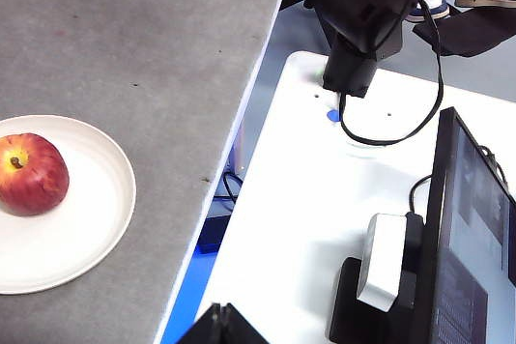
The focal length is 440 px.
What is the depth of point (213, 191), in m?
0.476
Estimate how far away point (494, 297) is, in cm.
35.9
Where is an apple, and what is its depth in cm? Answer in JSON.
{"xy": [24, 167], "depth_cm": 40.2}
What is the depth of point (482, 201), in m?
0.383
